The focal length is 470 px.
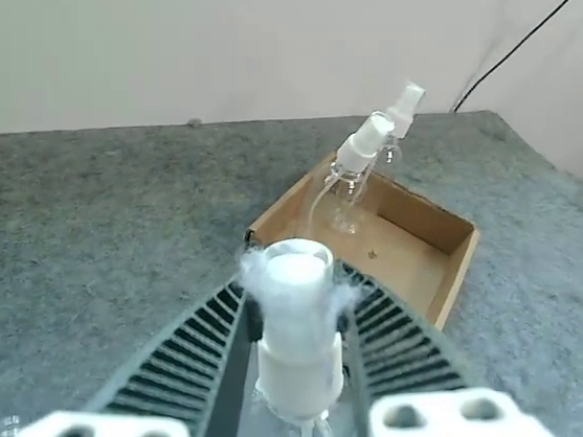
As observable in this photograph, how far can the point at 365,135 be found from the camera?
0.35m

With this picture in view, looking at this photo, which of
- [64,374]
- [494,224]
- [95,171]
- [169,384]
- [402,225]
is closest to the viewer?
[169,384]

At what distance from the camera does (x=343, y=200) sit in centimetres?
44.1

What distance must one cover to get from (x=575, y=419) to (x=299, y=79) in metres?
0.41

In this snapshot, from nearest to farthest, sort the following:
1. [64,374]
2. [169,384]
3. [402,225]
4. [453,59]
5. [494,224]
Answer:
[169,384], [64,374], [402,225], [494,224], [453,59]

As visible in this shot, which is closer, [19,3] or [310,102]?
[19,3]

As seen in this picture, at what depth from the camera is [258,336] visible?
0.390 feet

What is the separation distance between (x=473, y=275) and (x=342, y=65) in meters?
0.27

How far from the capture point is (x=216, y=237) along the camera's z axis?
15.15 inches

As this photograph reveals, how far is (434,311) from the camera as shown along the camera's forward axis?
1.172 feet

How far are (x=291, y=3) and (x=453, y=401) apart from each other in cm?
44.7

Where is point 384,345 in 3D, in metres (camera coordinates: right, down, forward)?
(0.019, 0.026, 0.097)

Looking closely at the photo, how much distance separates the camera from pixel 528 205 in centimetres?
54.8

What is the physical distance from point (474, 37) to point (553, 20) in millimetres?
127

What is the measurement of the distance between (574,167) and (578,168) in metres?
0.02

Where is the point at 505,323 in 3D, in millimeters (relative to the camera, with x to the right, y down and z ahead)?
(180, 89, 401)

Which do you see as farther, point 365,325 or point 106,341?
point 106,341

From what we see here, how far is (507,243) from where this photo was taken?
0.48 m

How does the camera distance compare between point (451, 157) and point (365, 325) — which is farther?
point (451, 157)

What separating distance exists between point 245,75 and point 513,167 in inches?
14.33

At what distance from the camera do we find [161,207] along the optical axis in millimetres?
393

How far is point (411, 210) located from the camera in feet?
1.43

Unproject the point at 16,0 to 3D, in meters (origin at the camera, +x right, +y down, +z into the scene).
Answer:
(-0.203, -0.161, 0.347)
